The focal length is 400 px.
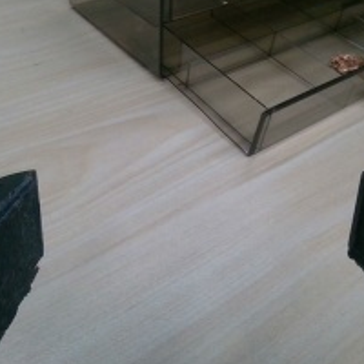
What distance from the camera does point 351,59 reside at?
28.4 cm

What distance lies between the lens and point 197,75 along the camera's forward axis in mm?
233

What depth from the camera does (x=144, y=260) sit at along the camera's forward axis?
17.1 centimetres

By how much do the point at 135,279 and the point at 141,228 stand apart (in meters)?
0.03

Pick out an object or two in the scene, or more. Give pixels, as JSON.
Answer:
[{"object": "trinket", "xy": [348, 62]}]

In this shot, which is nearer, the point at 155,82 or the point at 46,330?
the point at 46,330

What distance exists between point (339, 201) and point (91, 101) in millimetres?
150

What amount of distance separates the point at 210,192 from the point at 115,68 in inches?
4.66

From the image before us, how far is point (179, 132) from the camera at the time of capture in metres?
0.23

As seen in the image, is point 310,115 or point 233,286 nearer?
point 233,286

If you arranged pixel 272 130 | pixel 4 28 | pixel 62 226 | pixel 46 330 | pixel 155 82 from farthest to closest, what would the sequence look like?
pixel 4 28 > pixel 155 82 > pixel 272 130 > pixel 62 226 > pixel 46 330

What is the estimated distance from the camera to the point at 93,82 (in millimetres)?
250

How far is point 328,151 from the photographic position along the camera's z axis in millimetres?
223

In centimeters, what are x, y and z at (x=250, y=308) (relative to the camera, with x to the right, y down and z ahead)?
(2.7, 5.0, 16.1)

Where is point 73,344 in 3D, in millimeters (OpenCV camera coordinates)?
(-40, 60, 146)

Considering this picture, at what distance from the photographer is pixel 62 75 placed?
0.828 ft

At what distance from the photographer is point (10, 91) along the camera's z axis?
0.24 m
